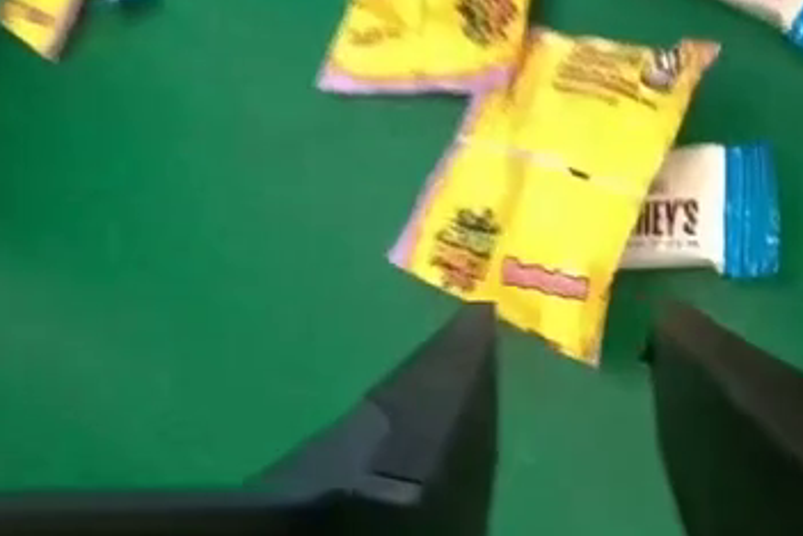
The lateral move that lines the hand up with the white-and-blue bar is 3.3 cm right.
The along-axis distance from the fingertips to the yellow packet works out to 8.4 cm.
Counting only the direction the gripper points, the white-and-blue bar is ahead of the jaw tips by 7.1 cm.
